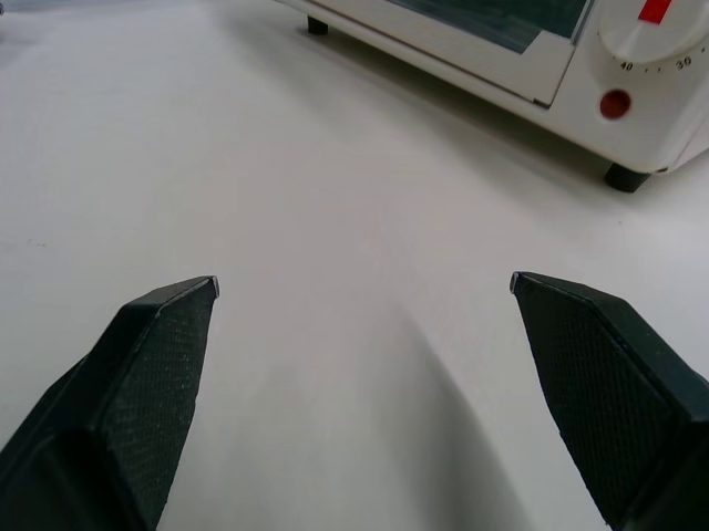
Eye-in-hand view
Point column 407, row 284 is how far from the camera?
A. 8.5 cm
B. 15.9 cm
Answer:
B
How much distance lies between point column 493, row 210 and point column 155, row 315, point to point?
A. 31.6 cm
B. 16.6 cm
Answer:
B
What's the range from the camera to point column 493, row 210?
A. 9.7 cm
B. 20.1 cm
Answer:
B
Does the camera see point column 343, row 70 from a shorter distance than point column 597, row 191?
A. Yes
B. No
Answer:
B
